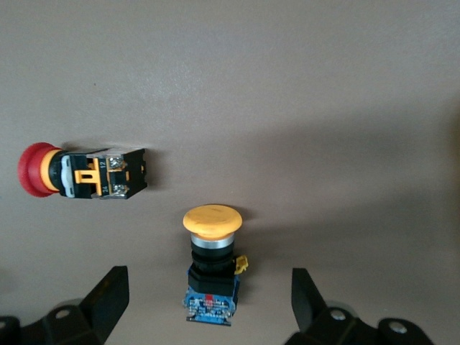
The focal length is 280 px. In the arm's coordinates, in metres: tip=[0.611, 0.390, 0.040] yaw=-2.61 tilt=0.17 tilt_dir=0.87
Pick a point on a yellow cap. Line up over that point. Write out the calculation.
Yellow cap: at (211, 222)
Where the gripper would land: (219, 260)
Offset right in the image ≈ -0.004 m
Offset up in the image ≈ 0.027 m
Image right, in the arm's axes = (cos(yaw), sin(yaw)) = (cos(-2.61), sin(-2.61)) = (-0.862, -0.507)
Image up, in the arm's axes = (-sin(yaw), cos(yaw)) = (0.507, -0.862)
Move = offset right * image right + offset up * image up = -0.004 * (-0.862, -0.507) + 0.027 * (0.507, -0.862) = (0.017, -0.021) m
Goal = tip + move = (0.611, 0.390) + (0.017, -0.021) = (0.628, 0.369) m
Length of the move = sqrt(0.017^2 + (-0.021)^2) = 0.027 m
Lined up before moving (within 0.02 m)? 0.027 >= 0.02, so no
